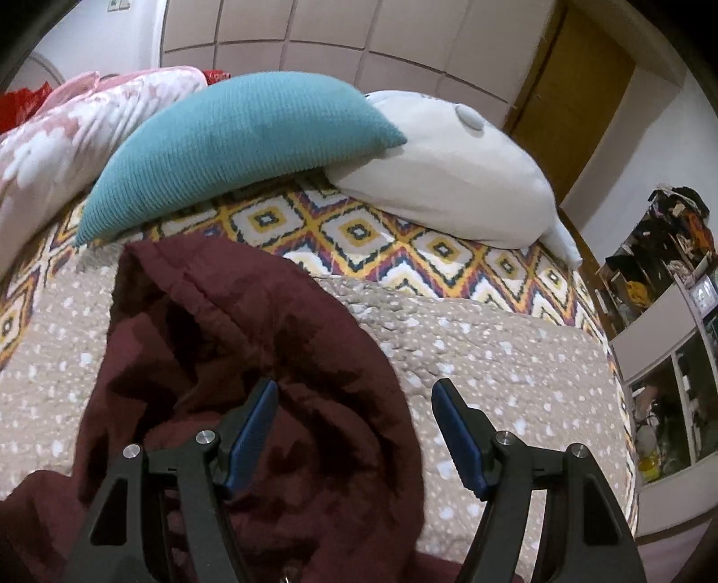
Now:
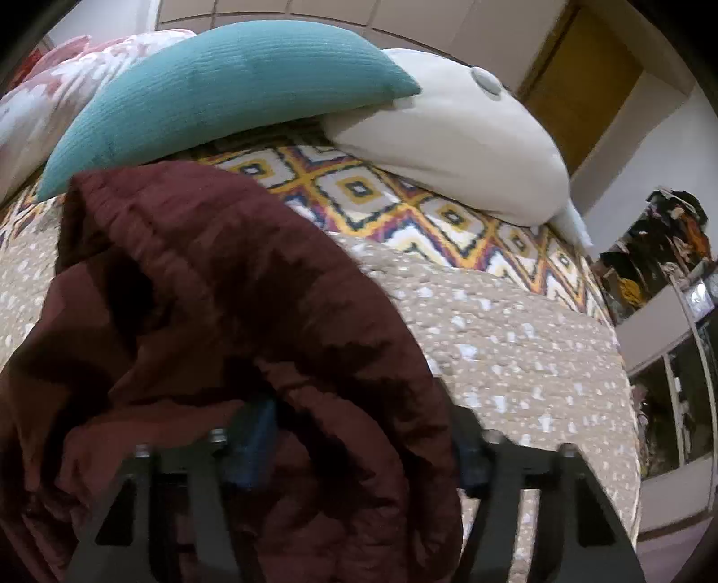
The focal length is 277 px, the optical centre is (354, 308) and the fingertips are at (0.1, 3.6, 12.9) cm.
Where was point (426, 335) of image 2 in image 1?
[410, 357]
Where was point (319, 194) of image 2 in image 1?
[324, 239]
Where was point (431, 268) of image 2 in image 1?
[418, 300]
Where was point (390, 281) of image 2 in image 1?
[383, 315]
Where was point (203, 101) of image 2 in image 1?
[220, 162]
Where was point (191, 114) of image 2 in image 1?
[211, 174]
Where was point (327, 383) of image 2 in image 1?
[328, 394]
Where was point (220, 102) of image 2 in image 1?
[235, 163]
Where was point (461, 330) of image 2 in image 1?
[441, 351]
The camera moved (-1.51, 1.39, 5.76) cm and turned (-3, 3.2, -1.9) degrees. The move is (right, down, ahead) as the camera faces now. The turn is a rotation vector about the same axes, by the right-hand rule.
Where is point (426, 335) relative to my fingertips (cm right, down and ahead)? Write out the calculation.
Match in image 1: (410, 357)
Lens distortion: small
Without the rotation = (410, 357) rotated by (3, -3.2, 1.9) degrees = (392, 343)
Disparity in x = 392 - 426 = -34 px
Pixels from centre = 392 - 354 = 38 px
Depth = (focal length × move right - pixels from centre × move ahead) / disparity = (277 × (-1.51) - 38 × 5.76) / (-34) = (-418.27 - 218.88) / (-34) = -637.15 / (-34) = 18.7 cm
Right of the camera = (x - centre x) × depth / focal length = (426 - 354) × 18.7 / 277 = 4.9 cm
Down from the camera = (y - centre y) × depth / focal length = (335 - 308) × 18.7 / 277 = 1.8 cm
Offset = (right, down, depth) - fingertips = (4.9, 1.8, 18.7) - (0.1, 3.6, 12.9) = (4.8, -1.8, 5.8) cm
If I closed now, would that point be between the fingertips? no
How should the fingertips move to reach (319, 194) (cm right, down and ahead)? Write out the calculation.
Match in image 1: (324, 239)
Lens distortion: too large to triangulate
Depth by eye ≈ 26.0 cm
Right of the camera ≈ -3.5 cm
Down from the camera ≈ -11.5 cm
Offset = (right, down, depth) - fingertips = (-3.5, -11.5, 26.0) - (0.1, 3.6, 12.9) = (-3.6, -15.1, 13.1) cm
If I closed now, would that point be between the fingertips? no
